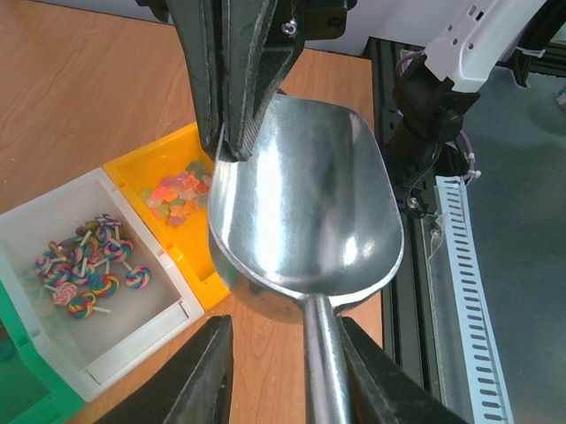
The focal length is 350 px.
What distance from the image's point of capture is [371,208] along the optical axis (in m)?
0.128

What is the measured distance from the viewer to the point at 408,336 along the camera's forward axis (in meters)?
0.378

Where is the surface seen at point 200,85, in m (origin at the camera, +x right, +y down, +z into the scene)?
(-0.027, -0.044, 0.117)

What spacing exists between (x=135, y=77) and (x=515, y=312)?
63.2 cm

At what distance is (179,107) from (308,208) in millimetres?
455

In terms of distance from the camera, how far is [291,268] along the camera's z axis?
0.380 feet

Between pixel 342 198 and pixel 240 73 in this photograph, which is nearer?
pixel 240 73

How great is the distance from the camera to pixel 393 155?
490 mm

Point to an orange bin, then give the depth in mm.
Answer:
(155, 150), 384 mm

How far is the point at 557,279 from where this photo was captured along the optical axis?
1.439 feet

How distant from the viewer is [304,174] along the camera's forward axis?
0.475 ft

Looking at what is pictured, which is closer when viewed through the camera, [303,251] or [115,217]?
[303,251]

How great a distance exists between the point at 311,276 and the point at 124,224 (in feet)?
1.098

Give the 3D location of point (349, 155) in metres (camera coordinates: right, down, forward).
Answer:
(0.030, -0.025, 0.147)

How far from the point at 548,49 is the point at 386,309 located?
0.721m

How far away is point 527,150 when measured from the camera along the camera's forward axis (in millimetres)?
566

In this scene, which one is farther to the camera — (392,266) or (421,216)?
(421,216)

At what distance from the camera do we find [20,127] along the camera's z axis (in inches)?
18.70

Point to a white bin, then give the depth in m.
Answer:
[133,353], 0.305 m
